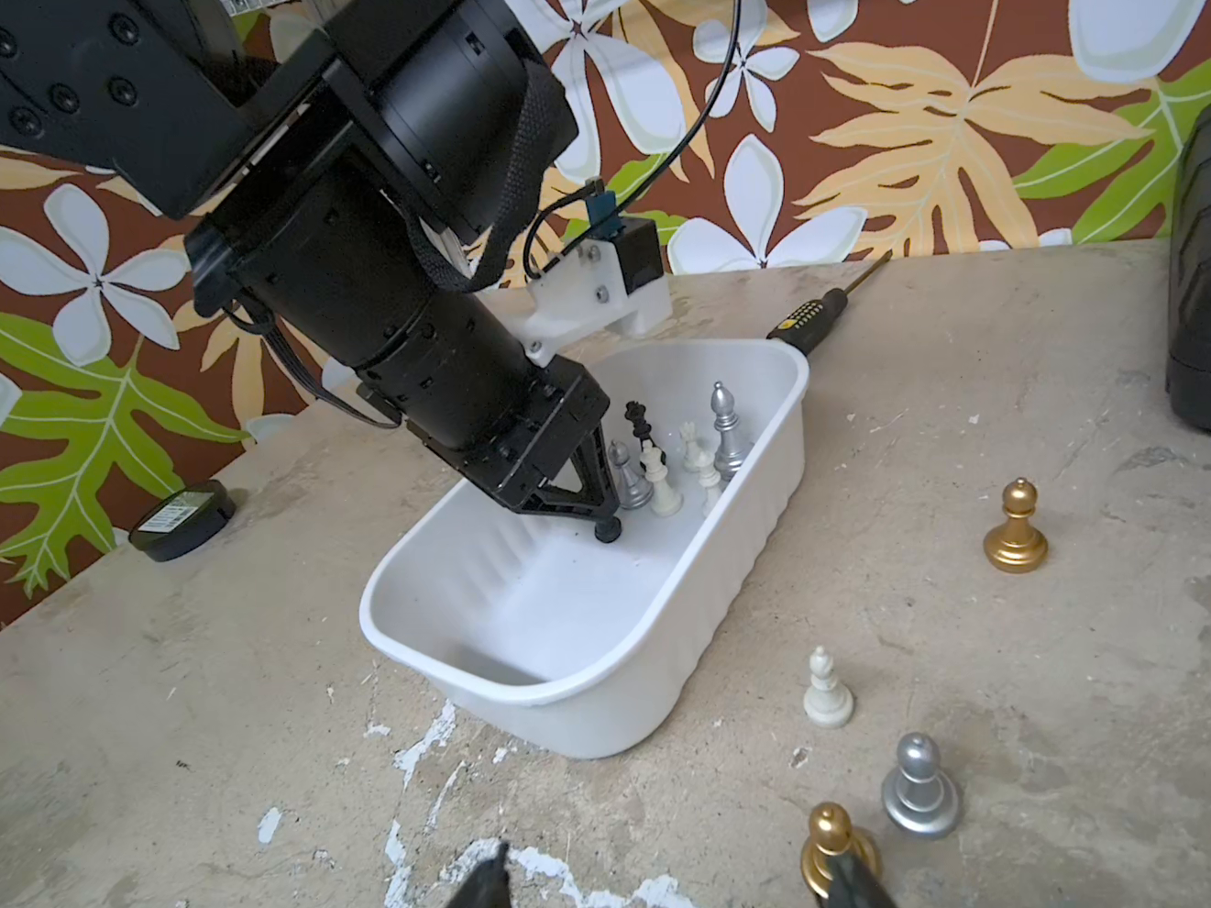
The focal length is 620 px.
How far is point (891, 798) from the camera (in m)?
0.218
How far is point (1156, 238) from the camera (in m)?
0.446
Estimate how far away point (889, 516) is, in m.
0.325
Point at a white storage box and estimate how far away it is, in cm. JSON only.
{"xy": [560, 630], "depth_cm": 33.1}
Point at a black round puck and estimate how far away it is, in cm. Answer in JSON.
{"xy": [193, 512], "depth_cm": 53.5}
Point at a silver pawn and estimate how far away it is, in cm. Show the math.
Location: (920, 795)
Edge pixels: (885, 805), (947, 774)
Span in pixels = sqrt((947 - 885)**2 + (805 - 774)**2) = 69 px
Actual span ~ 2.4 cm
Depth = focal length * actual span / span in pixels = 620 * 2.4 / 69 = 21.6 cm
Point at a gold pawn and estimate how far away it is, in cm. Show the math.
Location: (1012, 543)
Edge pixels: (1004, 488), (1021, 571)
Span in pixels = sqrt((1021 - 1004)**2 + (571 - 488)**2) = 85 px
Actual span ~ 3.7 cm
Depth = focal length * actual span / span in pixels = 620 * 3.7 / 85 = 27.0 cm
